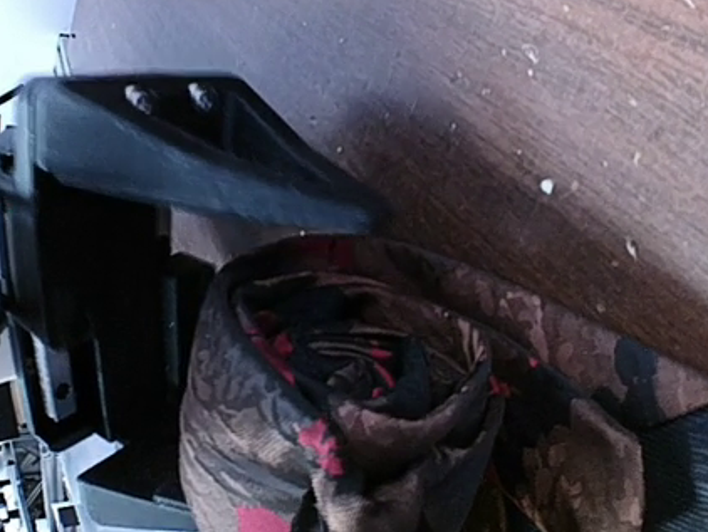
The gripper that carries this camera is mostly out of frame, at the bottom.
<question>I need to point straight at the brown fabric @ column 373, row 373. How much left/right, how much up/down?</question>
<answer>2mm right; 24mm up</answer>
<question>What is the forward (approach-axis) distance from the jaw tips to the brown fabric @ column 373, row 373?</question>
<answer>~12mm</answer>
